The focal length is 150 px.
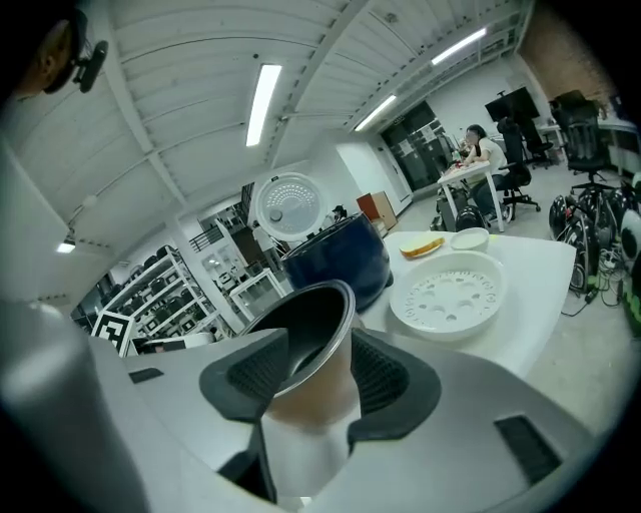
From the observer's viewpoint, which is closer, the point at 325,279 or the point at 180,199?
the point at 325,279

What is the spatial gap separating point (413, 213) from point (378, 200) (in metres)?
1.113

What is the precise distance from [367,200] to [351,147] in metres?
1.466

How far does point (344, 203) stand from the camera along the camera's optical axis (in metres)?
3.750

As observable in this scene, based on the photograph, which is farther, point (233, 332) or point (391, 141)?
point (391, 141)

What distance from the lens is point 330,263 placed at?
31.2cm

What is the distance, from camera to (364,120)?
2.516 metres

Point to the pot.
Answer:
[310, 351]

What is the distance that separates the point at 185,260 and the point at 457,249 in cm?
343.2

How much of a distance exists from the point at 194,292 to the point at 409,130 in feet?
20.797

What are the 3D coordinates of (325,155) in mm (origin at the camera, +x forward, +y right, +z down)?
(3310, 170, -2383)

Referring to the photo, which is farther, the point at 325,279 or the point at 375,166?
the point at 375,166

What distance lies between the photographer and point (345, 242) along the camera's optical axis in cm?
31.0

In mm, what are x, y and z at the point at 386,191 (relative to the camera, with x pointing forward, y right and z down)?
(3629, 1791, -1628)

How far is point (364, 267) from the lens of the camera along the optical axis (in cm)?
32.1

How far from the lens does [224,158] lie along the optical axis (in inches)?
86.14

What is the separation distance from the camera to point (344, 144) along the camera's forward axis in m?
3.154

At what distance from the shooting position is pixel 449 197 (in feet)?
4.329
